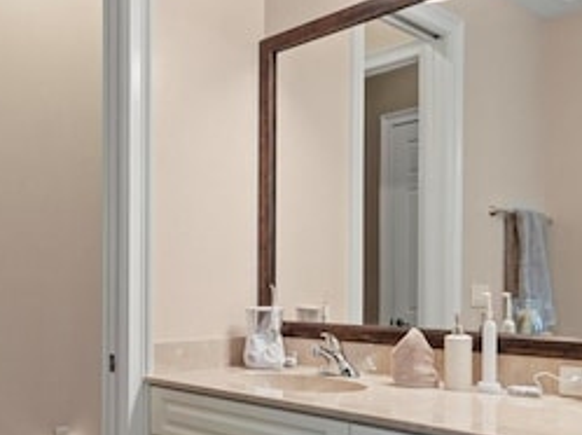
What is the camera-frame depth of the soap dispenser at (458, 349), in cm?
184.1
